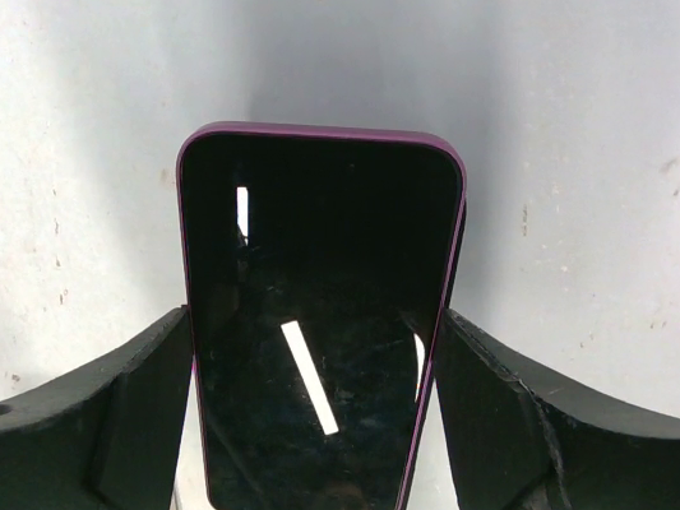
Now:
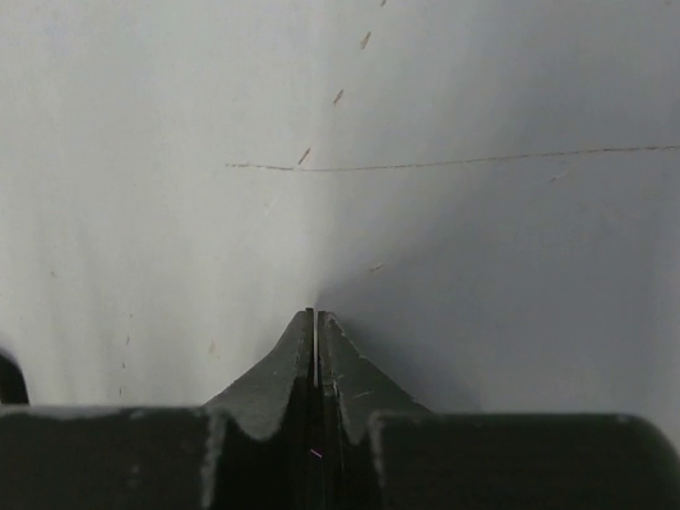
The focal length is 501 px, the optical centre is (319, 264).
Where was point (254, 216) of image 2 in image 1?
out of view
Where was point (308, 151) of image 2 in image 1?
out of view
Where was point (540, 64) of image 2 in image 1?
out of view
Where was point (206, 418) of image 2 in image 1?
on the gripper
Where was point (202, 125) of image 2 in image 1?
out of view
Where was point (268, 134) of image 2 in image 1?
out of view
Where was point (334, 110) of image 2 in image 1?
out of view
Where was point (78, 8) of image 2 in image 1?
out of view
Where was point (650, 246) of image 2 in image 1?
out of view
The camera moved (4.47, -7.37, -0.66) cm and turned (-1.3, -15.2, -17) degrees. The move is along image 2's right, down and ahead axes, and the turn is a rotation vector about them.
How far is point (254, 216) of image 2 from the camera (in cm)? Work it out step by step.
Match in image 1: out of view, so can't triangulate
Depth: about 15.6 cm
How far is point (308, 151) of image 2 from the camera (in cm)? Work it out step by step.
Match in image 1: out of view, so can't triangulate
Depth: about 13.9 cm
